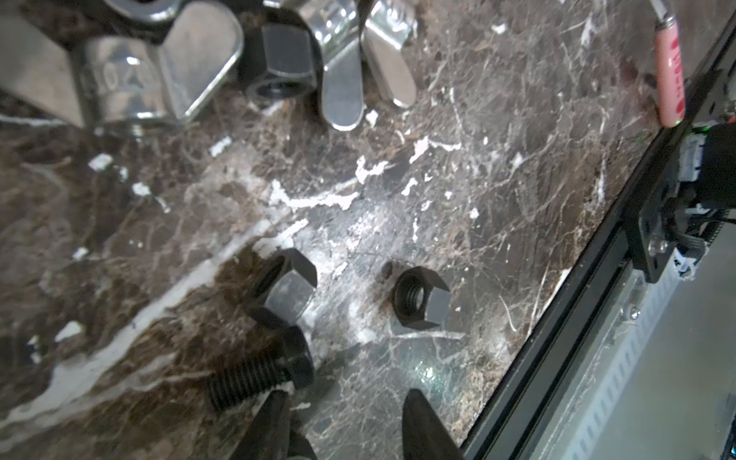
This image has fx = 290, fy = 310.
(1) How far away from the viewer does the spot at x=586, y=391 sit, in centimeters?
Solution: 21.4 centimeters
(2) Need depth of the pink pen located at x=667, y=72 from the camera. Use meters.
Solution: 0.225 meters
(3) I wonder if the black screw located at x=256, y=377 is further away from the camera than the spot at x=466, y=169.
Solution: No
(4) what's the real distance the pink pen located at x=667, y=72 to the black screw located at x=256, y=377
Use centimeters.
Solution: 31.4 centimeters
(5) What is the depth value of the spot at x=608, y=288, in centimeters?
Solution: 23.0 centimeters
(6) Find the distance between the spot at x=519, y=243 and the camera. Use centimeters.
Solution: 17.0 centimeters
